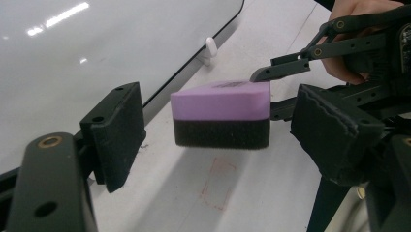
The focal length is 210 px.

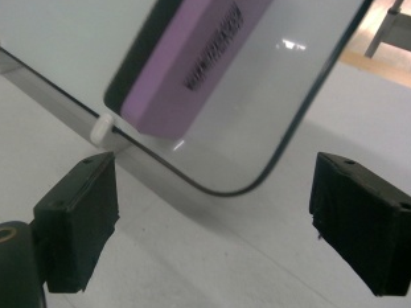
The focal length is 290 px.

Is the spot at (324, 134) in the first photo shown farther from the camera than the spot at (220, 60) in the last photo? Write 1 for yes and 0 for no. 0
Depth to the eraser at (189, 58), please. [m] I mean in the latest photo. 0.138 meters
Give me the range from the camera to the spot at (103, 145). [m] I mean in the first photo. 0.073 meters
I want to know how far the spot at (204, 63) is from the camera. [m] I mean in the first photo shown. 0.256 meters
